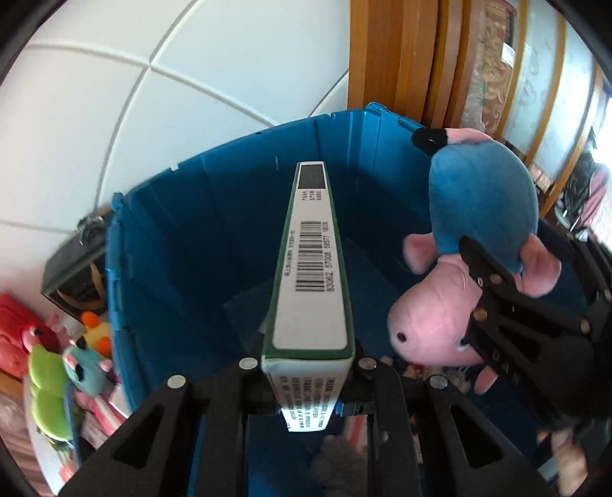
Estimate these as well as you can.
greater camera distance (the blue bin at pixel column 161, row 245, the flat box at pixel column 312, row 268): blue bin
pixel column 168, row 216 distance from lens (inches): 10.5
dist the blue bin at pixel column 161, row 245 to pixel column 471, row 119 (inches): 39.4
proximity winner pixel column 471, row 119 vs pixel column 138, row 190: pixel column 138, row 190
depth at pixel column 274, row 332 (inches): 2.5
